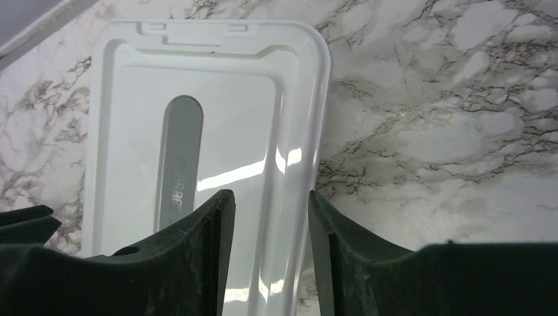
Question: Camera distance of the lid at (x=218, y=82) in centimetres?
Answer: 21.4

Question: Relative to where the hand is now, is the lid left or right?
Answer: left

